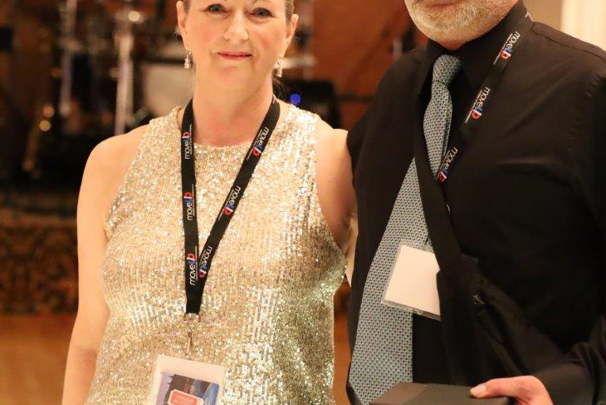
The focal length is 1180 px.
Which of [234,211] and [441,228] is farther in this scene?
[234,211]

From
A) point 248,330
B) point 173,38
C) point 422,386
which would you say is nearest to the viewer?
point 422,386

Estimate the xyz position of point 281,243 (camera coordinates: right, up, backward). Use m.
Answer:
(-0.03, -0.06, -1.80)

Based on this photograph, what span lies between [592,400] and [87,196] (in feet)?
3.12

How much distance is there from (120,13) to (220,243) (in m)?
5.96

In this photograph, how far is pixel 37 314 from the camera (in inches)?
226

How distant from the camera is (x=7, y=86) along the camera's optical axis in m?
8.61

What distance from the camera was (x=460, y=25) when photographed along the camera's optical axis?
1.52 meters

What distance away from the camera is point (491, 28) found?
1547mm

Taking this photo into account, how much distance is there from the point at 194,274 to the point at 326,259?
0.21m

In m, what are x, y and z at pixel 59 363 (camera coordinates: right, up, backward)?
(-0.99, -0.65, -4.86)

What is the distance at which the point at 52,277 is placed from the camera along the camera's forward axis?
5.71m

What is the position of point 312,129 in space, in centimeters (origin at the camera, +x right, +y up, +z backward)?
(2, 12, -192)

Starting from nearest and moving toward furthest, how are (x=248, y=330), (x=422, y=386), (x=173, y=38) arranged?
(x=422, y=386) < (x=248, y=330) < (x=173, y=38)

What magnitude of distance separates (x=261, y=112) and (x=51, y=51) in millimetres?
6801

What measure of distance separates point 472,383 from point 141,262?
60 centimetres

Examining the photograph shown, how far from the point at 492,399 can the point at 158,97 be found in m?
6.00

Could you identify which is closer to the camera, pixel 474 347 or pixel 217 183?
pixel 474 347

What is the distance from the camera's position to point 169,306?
179 cm

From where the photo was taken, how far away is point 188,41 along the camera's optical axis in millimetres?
1855

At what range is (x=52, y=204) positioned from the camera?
6.73 metres

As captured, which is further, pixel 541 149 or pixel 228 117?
pixel 228 117

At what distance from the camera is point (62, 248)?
222 inches
